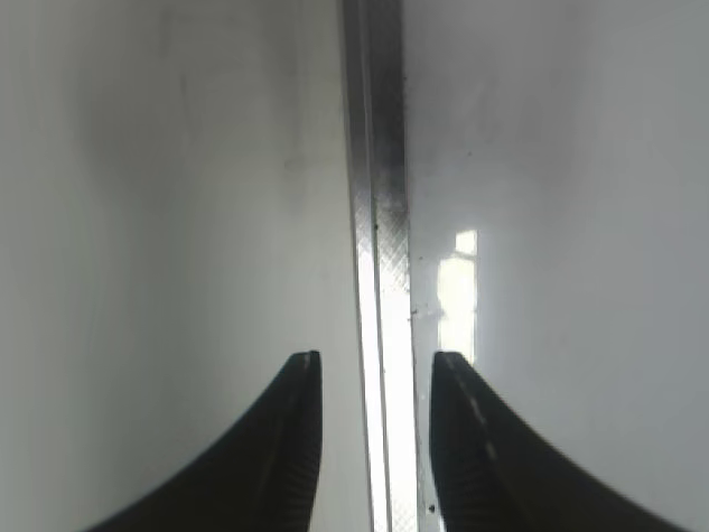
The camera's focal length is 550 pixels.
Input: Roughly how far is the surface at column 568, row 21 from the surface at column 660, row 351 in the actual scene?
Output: roughly 119 millimetres
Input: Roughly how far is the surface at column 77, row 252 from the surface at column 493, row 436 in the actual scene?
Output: roughly 170 millimetres
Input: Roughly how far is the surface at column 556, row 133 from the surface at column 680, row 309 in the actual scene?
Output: roughly 78 millimetres
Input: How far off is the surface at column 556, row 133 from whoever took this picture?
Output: roughly 178 millimetres
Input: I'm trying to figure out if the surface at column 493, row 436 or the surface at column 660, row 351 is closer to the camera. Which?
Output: the surface at column 493, row 436
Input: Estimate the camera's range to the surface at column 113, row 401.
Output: roughly 219 millimetres
